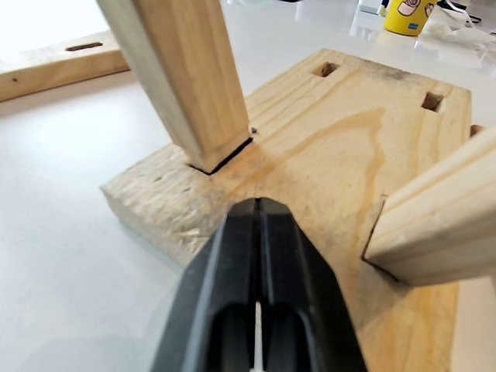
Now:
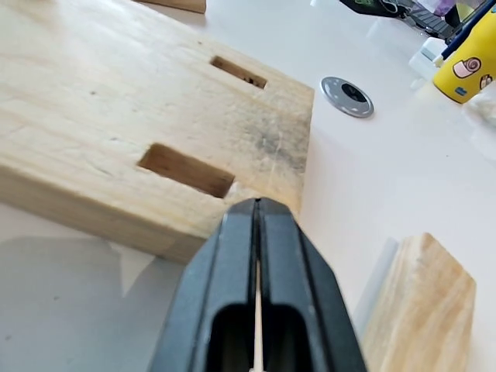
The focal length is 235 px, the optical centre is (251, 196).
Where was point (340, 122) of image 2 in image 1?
hidden
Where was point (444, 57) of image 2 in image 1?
[385, 6]
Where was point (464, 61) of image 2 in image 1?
[405, 1]
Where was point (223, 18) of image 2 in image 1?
hidden
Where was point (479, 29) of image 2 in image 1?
out of view
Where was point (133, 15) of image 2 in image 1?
hidden
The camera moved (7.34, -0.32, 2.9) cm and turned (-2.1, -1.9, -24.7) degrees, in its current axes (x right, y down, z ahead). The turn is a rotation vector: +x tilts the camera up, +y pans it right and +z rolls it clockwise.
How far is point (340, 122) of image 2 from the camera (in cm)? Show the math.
Match in image 1: hidden, so can't triangulate
Depth: about 19.7 cm
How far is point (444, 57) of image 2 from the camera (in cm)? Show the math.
Match in image 1: (385, 6)
Lens distortion: small
With the camera's turn undone = (385, 6) rotated by (2.1, 1.9, 24.7) degrees = (472, 66)
Disparity in x = 472 - 444 = 28 px
Pixels from centre = 472 - 251 = 221 px
Depth = (focal length * move right - pixels from centre * move ahead) / disparity = (235 * 7.34 - 221 * 2.9) / 28 = (1724.9 - 640.9) / 28 = 1084 / 28 = 38.7 cm
